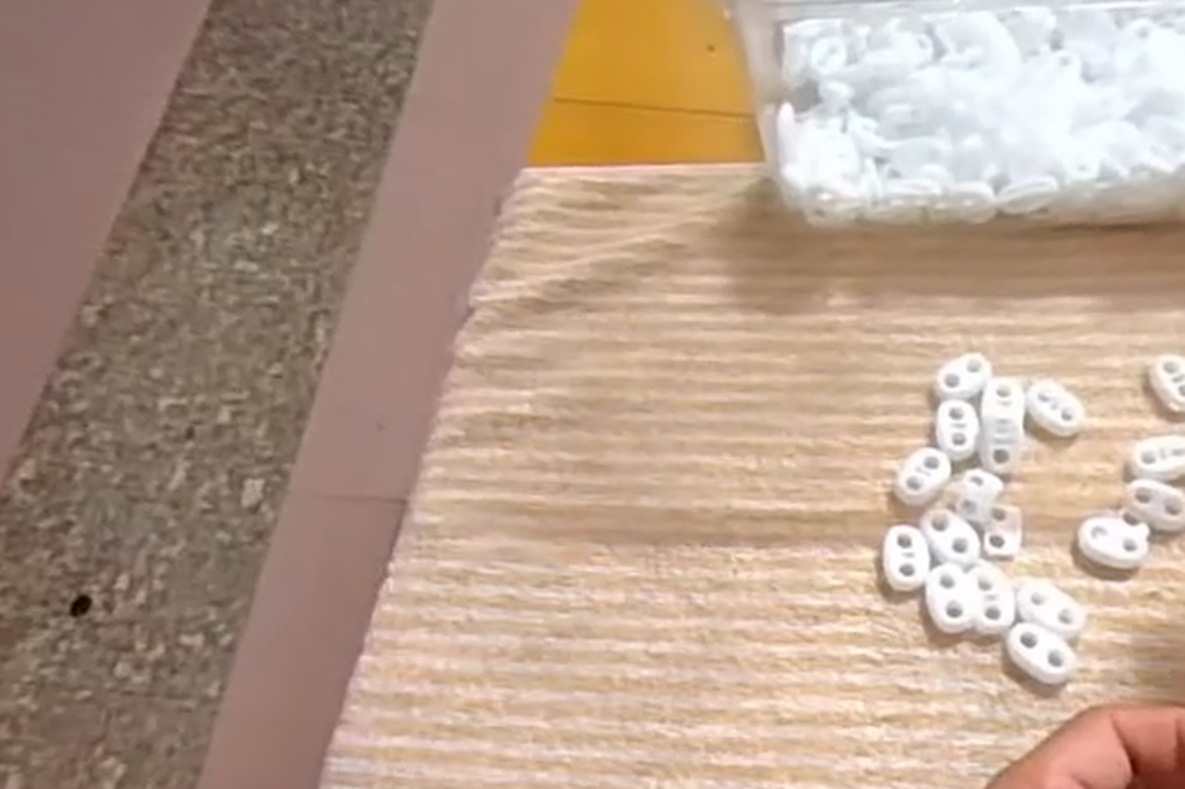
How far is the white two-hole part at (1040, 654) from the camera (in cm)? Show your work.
Endpoints: (1006, 634), (1073, 672)
Actual size ≈ 2.5 cm
Apparent size = sqrt((1073 - 1006)^2 + (672 - 634)^2) = 77 px
Focal length ≈ 1200 px
Depth = focal length * actual size / apparent size = 1200 * 2.5 / 77 = 39.0 cm
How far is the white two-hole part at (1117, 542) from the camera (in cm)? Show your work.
Endpoints: (1076, 542), (1149, 542)
Actual size ≈ 2.4 cm
Apparent size = 1149 - 1076 = 73 px
Depth = focal length * actual size / apparent size = 1200 * 2.4 / 73 = 39.5 cm
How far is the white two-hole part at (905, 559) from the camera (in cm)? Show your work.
Endpoints: (905, 524), (905, 593)
Actual size ≈ 2.3 cm
Apparent size = 593 - 524 = 69 px
Depth = focal length * actual size / apparent size = 1200 * 2.3 / 69 = 40.0 cm
